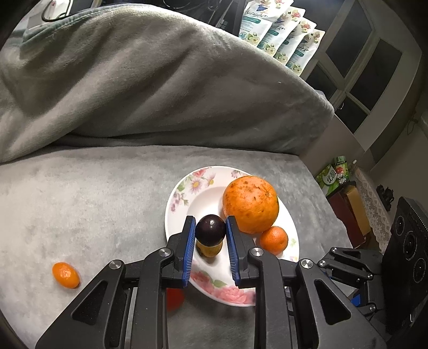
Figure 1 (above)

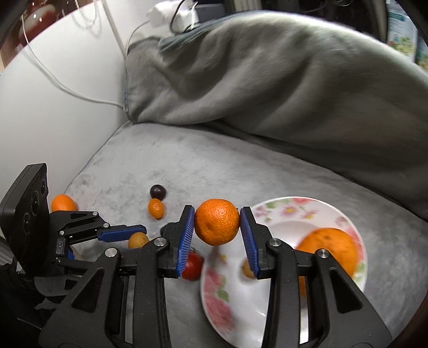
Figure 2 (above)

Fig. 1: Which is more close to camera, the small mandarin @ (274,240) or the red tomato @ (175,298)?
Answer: the red tomato
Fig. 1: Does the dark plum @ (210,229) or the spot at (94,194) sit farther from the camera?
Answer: It's the spot at (94,194).
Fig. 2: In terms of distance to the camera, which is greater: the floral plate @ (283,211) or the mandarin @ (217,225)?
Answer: Farther: the floral plate
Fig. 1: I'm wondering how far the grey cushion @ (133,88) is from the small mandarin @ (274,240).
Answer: The distance is about 0.243 m.
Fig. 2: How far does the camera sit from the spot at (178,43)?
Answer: Looks like 0.177 m.
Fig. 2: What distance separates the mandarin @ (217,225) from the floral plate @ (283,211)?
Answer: The distance is about 0.090 m.
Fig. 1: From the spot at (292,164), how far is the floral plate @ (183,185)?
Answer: It's about 0.329 m.
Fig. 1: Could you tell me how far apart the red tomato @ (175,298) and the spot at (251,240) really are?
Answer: Roughly 0.086 m.
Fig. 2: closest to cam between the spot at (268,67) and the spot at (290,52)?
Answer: Going with the spot at (290,52).
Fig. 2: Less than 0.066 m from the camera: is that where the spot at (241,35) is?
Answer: No
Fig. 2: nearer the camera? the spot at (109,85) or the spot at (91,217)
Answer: The spot at (91,217) is closer to the camera.
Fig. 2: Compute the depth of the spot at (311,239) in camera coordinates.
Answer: Around 0.118 m.
